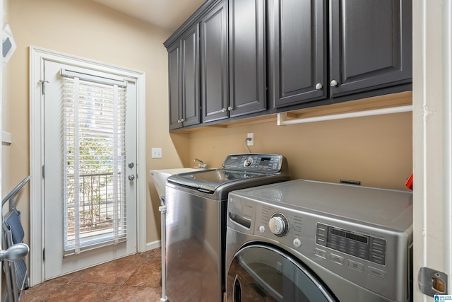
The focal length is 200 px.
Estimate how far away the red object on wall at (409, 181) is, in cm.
89.3
